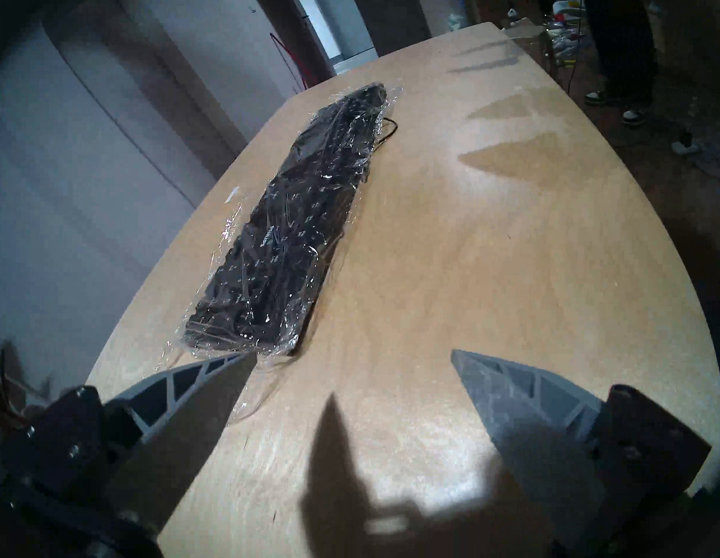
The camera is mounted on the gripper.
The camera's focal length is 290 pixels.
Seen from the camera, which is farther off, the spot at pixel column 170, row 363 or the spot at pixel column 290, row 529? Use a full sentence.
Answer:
Of the spot at pixel column 170, row 363 and the spot at pixel column 290, row 529, the more remote from the camera is the spot at pixel column 170, row 363.
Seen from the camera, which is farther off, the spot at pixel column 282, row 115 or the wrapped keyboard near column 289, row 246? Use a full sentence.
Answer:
Of the spot at pixel column 282, row 115 and the wrapped keyboard near column 289, row 246, the more remote from the camera is the spot at pixel column 282, row 115.
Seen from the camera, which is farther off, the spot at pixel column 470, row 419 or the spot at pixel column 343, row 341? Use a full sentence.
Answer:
Of the spot at pixel column 470, row 419 and the spot at pixel column 343, row 341, the more remote from the camera is the spot at pixel column 343, row 341.
